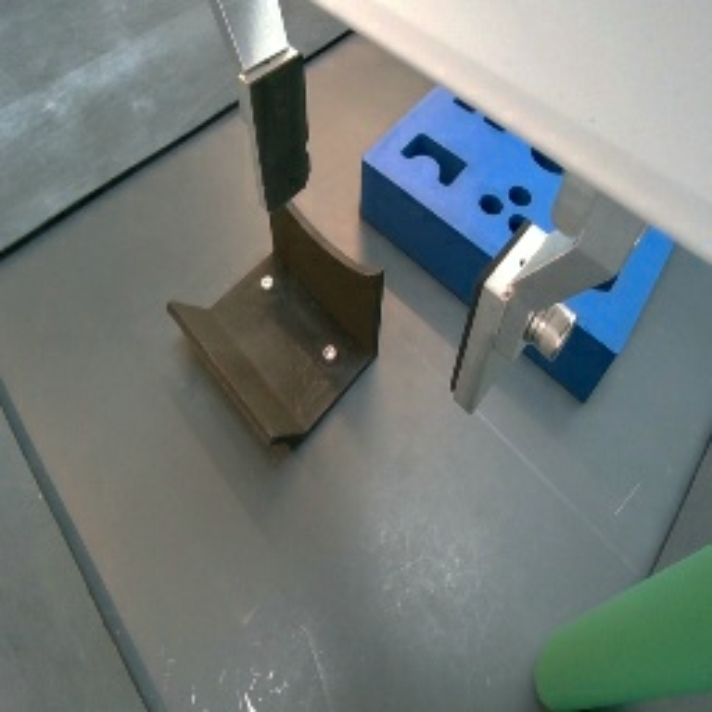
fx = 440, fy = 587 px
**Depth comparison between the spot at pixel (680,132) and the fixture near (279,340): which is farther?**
fixture near (279,340)

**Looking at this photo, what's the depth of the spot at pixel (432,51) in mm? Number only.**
84

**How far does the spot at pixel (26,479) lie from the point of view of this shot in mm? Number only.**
286

